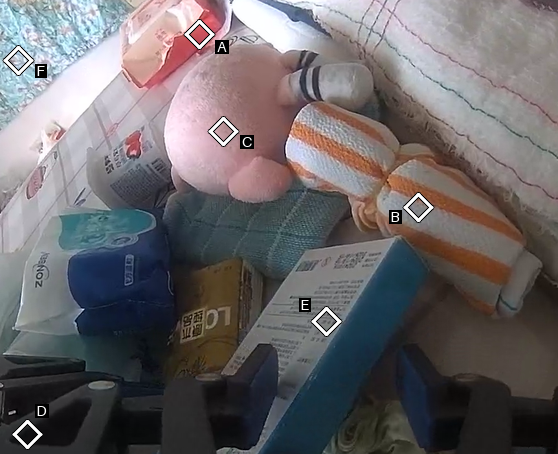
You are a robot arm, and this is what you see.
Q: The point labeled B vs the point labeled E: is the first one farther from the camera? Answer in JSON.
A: {"result": true}
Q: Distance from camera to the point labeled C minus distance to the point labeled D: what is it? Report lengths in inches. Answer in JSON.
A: {"result_in": 5.8}
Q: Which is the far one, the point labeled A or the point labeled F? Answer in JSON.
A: {"result": "point labeled F"}
